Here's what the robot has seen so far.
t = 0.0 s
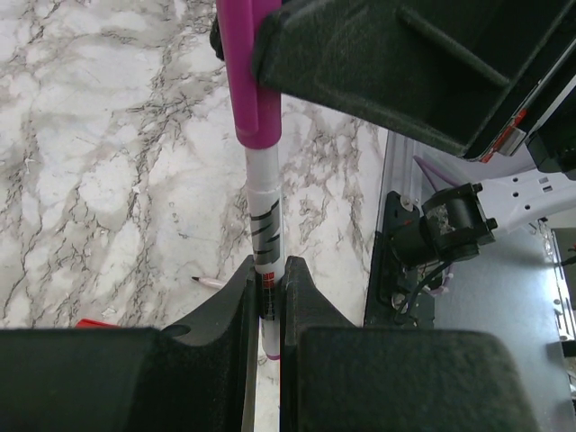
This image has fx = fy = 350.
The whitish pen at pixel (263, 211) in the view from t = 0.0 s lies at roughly 9.7 cm from the camera.
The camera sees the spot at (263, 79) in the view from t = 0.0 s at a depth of 6.6 cm.
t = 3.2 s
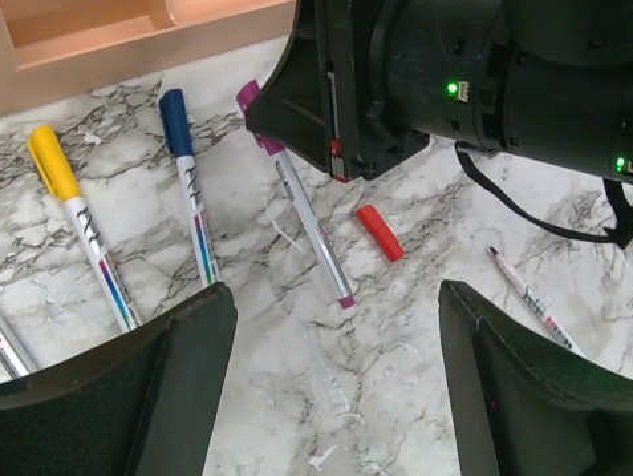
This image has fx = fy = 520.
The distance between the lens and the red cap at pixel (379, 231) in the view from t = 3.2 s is 33.8 cm.
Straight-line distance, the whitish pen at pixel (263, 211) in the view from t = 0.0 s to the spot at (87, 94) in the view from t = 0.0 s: 35.9 cm.
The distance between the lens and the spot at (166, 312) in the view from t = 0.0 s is 32.3 cm.
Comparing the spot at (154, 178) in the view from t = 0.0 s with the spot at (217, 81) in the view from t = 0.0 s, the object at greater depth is the spot at (217, 81) in the view from t = 0.0 s.
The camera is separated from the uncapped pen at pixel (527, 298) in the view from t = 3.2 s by 37.7 cm.
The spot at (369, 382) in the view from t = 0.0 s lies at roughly 3.1 cm from the camera.
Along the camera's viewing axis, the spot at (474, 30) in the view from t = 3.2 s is 16.5 cm out.
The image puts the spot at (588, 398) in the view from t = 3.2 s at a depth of 6.4 cm.
